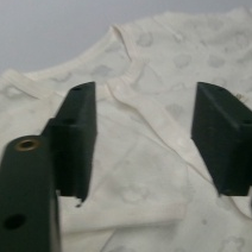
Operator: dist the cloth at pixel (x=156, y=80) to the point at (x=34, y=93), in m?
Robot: about 0.099 m
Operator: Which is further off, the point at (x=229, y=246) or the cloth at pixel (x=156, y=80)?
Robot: the cloth at pixel (x=156, y=80)
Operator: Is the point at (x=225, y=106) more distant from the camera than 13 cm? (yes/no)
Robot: no
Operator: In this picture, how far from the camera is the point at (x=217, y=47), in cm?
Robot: about 25.6 cm
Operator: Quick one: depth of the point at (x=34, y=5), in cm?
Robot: about 25.5 cm
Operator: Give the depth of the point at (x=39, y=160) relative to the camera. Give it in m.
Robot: about 0.073 m
